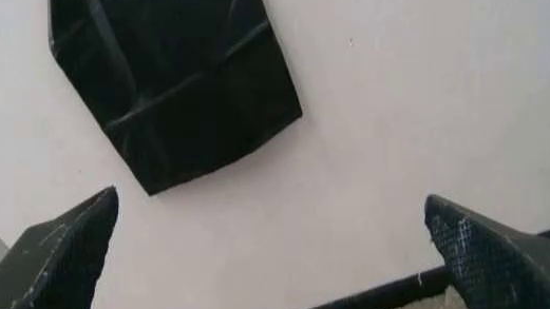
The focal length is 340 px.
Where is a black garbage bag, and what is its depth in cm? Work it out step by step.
Location: (164, 41)
Edge pixels: (68, 77), (262, 4)
Apparent span = sqrt((262 - 68)**2 + (77 - 4)**2) = 207 px
Actual span ~ 30.6 cm
Depth = focal length * actual span / apparent span = 340 * 30.6 / 207 = 50.3 cm
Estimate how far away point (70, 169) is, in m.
0.65
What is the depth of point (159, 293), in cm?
79.3
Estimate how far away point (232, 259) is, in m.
0.71
